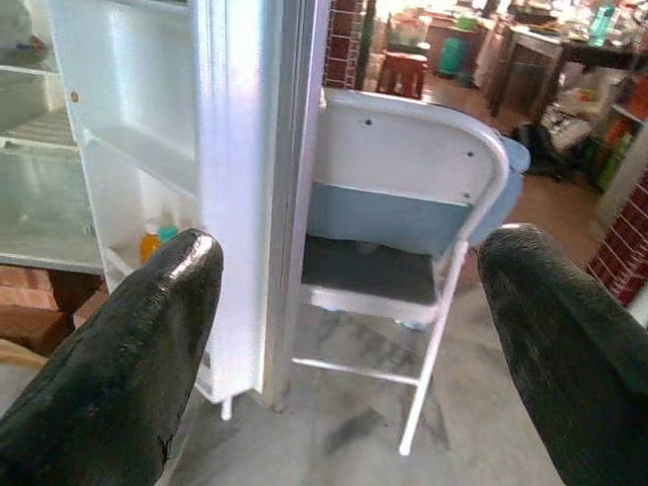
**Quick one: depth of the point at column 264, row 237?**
Somewhere near 51.0 cm.

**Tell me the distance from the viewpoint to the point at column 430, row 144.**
The point at column 430, row 144 sits about 57.7 cm away.

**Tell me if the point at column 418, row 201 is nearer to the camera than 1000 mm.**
Yep.

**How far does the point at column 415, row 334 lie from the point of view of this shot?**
I'd estimate 117.5 cm.

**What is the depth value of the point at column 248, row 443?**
87.0 cm.

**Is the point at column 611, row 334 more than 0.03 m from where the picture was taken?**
Yep.

